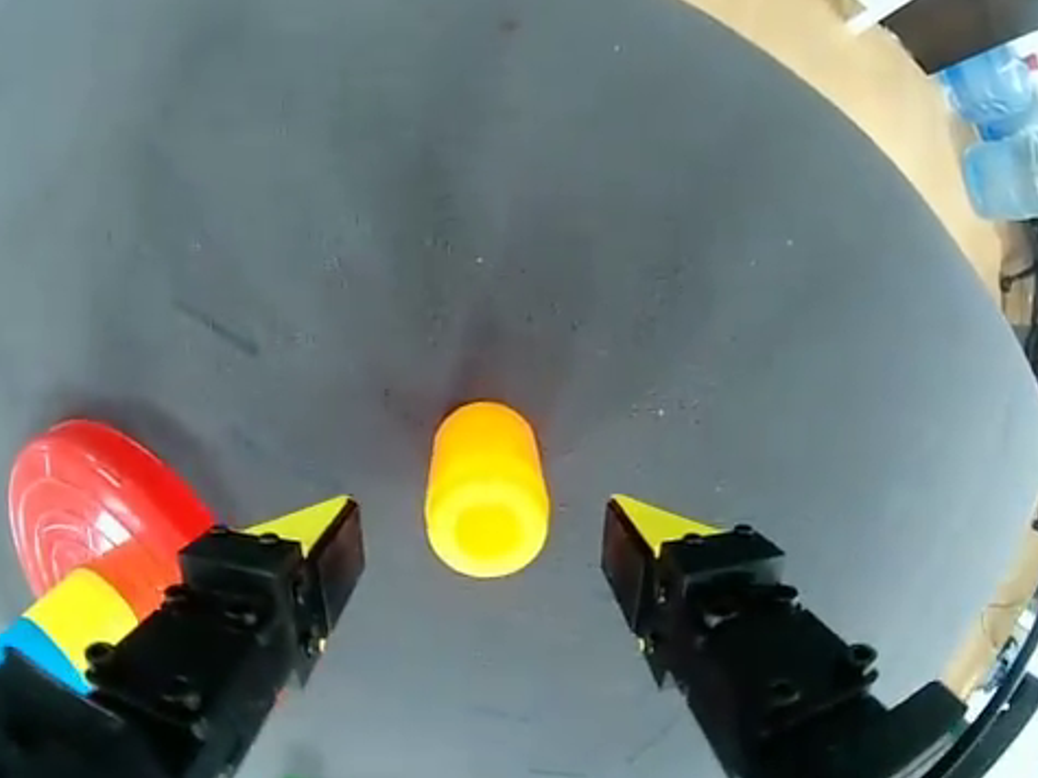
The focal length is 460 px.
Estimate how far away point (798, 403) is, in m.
0.155
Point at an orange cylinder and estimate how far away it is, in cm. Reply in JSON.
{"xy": [488, 497], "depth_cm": 10.6}
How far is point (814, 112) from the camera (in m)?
0.144
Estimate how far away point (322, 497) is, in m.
0.151
